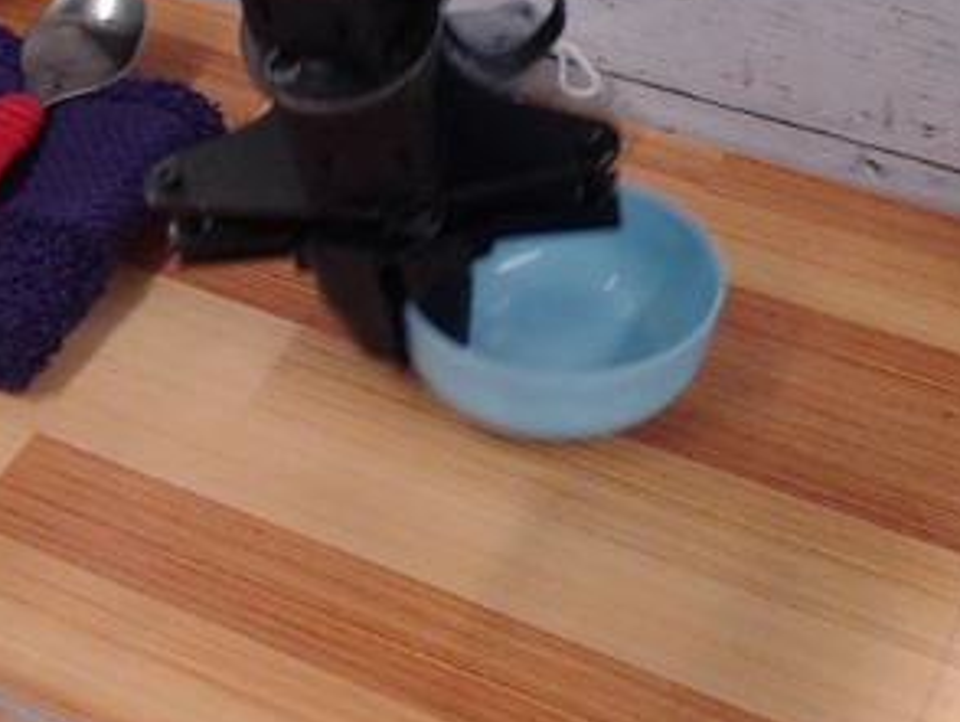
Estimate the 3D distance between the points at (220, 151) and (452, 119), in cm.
5.1
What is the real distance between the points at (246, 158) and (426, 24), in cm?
6.5
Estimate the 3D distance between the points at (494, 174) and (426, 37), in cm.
4.6
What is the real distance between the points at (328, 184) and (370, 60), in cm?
4.6
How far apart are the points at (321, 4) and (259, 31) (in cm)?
2.0
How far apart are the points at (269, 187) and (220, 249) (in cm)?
2.7
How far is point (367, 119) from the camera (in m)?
0.40
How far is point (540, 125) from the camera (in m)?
0.42
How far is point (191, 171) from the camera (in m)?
0.43
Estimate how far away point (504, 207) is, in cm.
43.6
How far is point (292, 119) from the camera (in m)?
0.40
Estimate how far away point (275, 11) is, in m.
0.37
